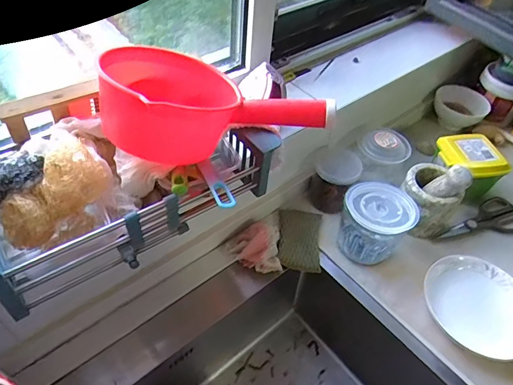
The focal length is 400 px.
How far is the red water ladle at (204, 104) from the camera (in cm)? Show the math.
Edges: (100, 54), (328, 126)
Physical size ≈ 30.4 cm
Size in the image = √((328 − 100)² + (126 − 54)²) = 239 px
Distance from the camera = focal length × physical size ÷ size in the image = 400 × 30.4 ÷ 239 = 50.9 cm
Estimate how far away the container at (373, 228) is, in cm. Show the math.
Edges: (375, 181), (375, 264)
Physical size ≈ 14.8 cm
Size in the image = 264 − 181 = 83 px
Distance from the camera = focal length × physical size ÷ size in the image = 400 × 14.8 ÷ 83 = 71.3 cm
